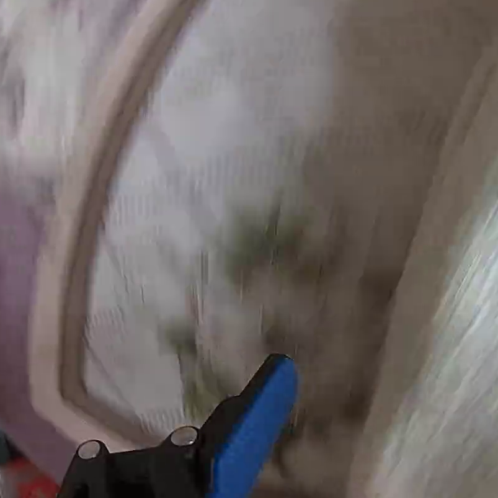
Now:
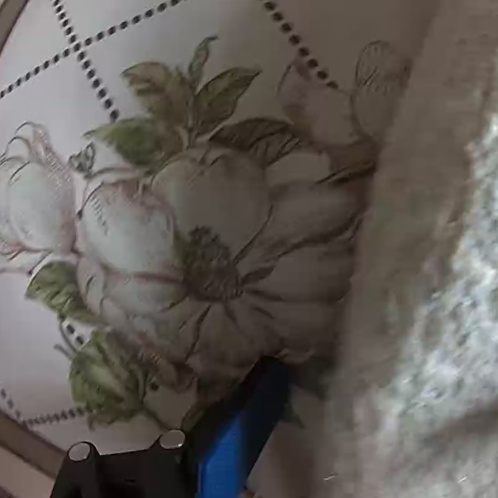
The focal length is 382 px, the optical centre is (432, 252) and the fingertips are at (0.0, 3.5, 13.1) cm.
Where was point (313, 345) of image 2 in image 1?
[359, 386]
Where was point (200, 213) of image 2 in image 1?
[282, 295]
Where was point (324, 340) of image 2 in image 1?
[366, 384]
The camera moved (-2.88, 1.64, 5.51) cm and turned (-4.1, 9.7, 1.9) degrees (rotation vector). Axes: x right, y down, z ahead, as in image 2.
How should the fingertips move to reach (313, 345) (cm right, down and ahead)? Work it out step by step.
Match in image 1: (359, 386)
Lens distortion: too large to triangulate
Depth ≈ 12.7 cm
Right of the camera ≈ -4.2 cm
Down from the camera ≈ 3.2 cm
Offset = (right, down, depth) − fingertips = (-4.2, 3.2, 12.7) − (0.0, 3.5, 13.1) = (-4.2, -0.3, -0.4) cm
If I closed now, would that point be between the fingertips? maybe
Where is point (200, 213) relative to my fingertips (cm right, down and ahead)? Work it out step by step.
Match in image 1: (282, 295)
Lens distortion: too large to triangulate
Depth ≈ 11.4 cm
Right of the camera ≈ -8.0 cm
Down from the camera ≈ -1.4 cm
Offset = (right, down, depth) − fingertips = (-8.0, -1.4, 11.4) − (0.0, 3.5, 13.1) = (-8.0, -4.9, -1.7) cm
If I closed now, would that point be between the fingertips? no
